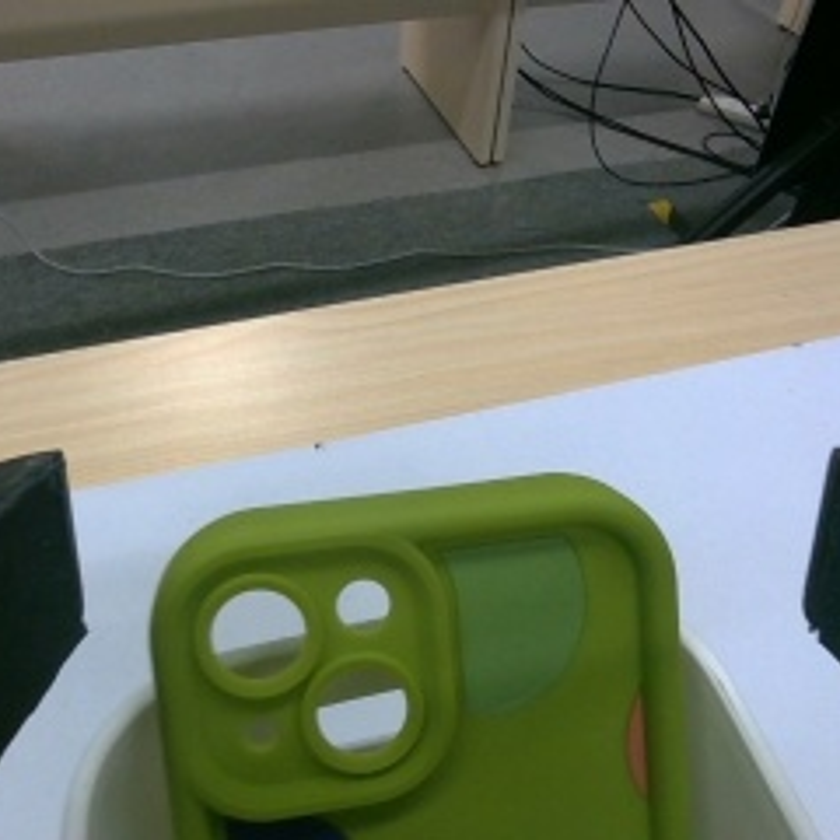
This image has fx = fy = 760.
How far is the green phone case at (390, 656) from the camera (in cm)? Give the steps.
Actual size ~ 7.7 cm
Edges: (152, 656), (684, 656)
Apparent size = 684 - 152 = 532 px
Distance = focal length * actual size / apparent size = 760 * 7.7 / 532 = 11.0 cm
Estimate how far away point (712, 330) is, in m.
0.35
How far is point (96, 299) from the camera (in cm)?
138.9
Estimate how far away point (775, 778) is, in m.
0.10
